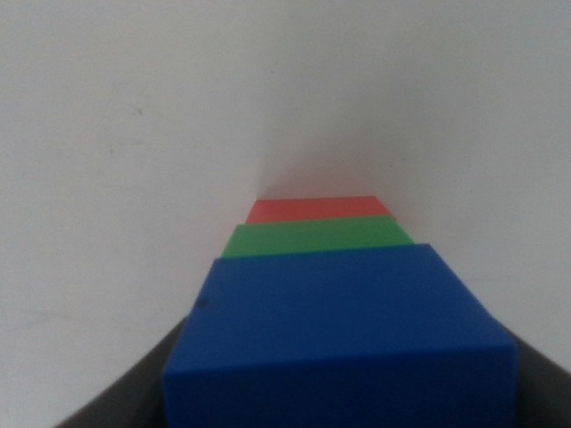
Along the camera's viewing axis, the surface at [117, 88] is 206 mm out.
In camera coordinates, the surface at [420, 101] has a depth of 204 mm.
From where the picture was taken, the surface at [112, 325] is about 221 mm away.
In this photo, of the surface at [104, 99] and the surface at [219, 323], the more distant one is the surface at [104, 99].
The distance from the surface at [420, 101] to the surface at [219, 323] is 135 mm.
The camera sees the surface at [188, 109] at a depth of 207 mm.
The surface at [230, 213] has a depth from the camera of 213 mm.
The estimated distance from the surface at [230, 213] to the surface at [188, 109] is 42 mm.
